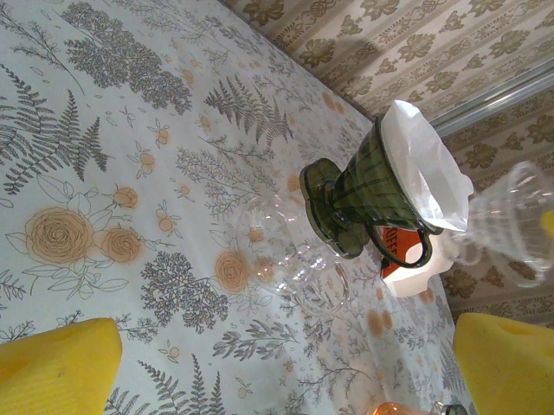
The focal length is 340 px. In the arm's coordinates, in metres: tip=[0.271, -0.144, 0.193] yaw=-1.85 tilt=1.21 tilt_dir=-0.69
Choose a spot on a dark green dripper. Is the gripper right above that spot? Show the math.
Dark green dripper: pixel (358, 199)
Spot straight below the gripper: (64, 381)
Offset right in the picture ≈ 0.131 m
Offset up in the picture ≈ 0.129 m
Picture right, in the arm's axes = (cos(yaw), sin(yaw)) = (cos(-1.85), sin(-1.85)) = (-0.276, -0.961)
Picture up, in the arm's axes = (-sin(yaw), cos(yaw)) = (0.961, -0.276)
Move = offset right * picture right + offset up * picture up = 0.131 * (-0.276, -0.961) + 0.129 * (0.961, -0.276) = (0.088, -0.161) m
Goal = tip + move = (0.271, -0.144) + (0.088, -0.161) = (0.359, -0.305) m
Length of the move = sqrt(0.088^2 + (-0.161)^2) = 0.183 m
Lined up (within 0.02 m)? 0.183 >= 0.02, so no
